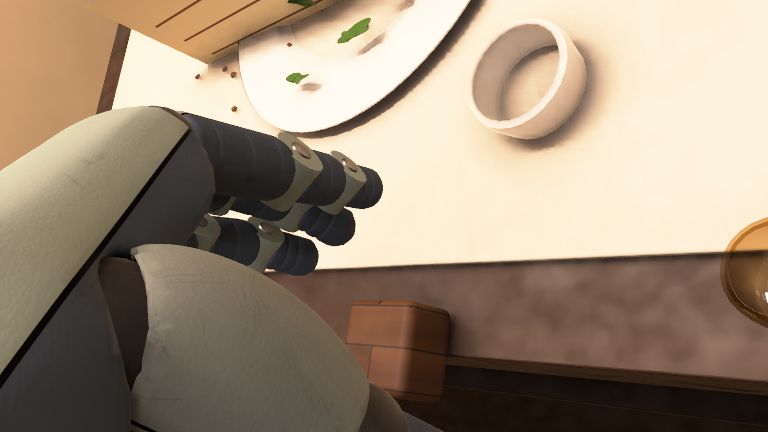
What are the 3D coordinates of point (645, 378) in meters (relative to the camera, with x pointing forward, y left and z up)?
(0.451, -0.177, -0.110)

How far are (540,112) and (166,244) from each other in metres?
0.399

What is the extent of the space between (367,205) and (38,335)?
12.3cm

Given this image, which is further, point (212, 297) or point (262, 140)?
point (262, 140)

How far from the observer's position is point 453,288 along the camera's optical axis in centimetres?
51.9

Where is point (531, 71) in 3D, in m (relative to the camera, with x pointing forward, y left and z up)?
(0.510, -0.113, 0.110)

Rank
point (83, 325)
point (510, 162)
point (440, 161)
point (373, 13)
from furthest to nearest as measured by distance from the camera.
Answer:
point (373, 13) → point (440, 161) → point (510, 162) → point (83, 325)

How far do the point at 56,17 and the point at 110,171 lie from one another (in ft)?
7.503

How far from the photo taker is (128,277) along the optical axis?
0.259ft

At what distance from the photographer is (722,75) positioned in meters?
0.402

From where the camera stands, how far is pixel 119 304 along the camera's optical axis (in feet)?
0.248

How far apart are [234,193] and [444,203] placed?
0.408 meters

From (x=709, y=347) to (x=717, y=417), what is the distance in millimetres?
141

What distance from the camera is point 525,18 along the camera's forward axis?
52.8cm

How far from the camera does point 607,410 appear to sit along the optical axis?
3.896ft

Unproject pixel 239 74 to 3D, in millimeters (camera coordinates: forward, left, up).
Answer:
(854, 185, 181)

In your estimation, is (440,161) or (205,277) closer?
(205,277)

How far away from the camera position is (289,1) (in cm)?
74.0

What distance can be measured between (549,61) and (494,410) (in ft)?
3.279

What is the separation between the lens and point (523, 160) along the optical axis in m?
0.493

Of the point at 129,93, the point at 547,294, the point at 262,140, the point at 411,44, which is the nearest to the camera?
the point at 262,140

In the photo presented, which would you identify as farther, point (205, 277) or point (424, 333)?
point (424, 333)

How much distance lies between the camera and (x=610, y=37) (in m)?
0.467
